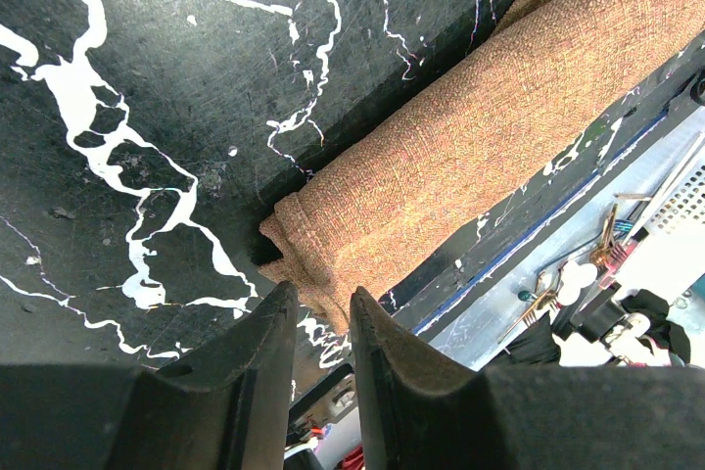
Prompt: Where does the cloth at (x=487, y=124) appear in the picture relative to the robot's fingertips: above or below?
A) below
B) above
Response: B) above

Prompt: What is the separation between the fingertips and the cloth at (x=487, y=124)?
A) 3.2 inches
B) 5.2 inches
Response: A) 3.2 inches

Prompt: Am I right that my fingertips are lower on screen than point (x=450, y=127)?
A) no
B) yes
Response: B) yes

